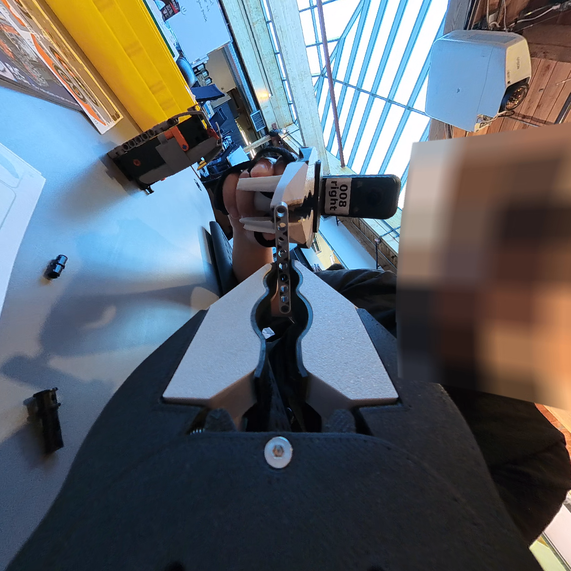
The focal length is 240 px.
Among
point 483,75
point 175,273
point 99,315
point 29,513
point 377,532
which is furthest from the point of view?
point 483,75

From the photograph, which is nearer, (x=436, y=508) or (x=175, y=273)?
(x=436, y=508)

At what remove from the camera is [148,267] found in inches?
8.86

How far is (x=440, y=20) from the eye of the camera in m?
3.37

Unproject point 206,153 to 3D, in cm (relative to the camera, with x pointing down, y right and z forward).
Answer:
(-15.5, -9.3, 28.0)

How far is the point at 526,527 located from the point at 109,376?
0.42m

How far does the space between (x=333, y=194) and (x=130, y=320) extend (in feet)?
0.77

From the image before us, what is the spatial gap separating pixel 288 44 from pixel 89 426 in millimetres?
6998

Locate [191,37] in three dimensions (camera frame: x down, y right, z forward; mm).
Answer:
(-2866, -1083, 2766)

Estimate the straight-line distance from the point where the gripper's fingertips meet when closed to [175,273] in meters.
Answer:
0.17

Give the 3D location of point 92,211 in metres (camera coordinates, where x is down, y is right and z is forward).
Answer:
(-0.058, -0.152, 0.189)

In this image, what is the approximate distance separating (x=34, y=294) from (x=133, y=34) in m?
0.42

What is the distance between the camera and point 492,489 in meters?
0.05

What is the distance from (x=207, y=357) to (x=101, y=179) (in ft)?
0.79

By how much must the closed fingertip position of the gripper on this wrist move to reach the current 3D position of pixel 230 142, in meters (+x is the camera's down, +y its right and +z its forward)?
(-2.750, -1.064, 4.472)

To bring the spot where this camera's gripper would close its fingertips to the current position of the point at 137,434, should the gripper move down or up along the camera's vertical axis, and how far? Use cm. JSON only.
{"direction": "down", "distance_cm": 5.0}

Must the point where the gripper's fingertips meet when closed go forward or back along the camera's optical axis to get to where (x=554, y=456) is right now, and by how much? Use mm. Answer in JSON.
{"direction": "forward", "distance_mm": 123}

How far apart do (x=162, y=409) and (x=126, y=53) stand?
1.645 feet

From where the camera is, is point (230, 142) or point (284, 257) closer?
point (284, 257)

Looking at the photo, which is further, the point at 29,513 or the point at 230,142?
the point at 230,142

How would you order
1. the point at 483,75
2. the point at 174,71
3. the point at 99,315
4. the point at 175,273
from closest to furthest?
the point at 99,315 < the point at 175,273 < the point at 174,71 < the point at 483,75

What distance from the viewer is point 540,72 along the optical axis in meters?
2.00

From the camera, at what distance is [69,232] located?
0.517 feet

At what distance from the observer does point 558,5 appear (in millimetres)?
1660

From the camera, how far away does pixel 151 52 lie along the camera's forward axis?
0.35 m

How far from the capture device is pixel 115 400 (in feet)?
0.21

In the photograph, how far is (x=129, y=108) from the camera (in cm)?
38.7
